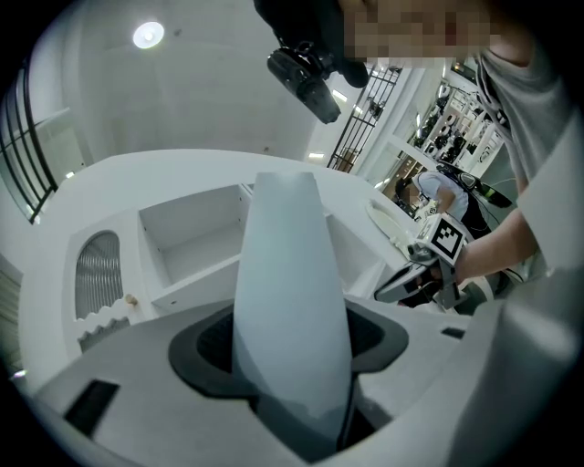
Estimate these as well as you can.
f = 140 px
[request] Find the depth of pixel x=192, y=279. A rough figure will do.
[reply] 262 mm
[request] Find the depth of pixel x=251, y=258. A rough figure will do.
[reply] 97 mm
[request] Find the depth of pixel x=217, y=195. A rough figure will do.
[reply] 493 mm
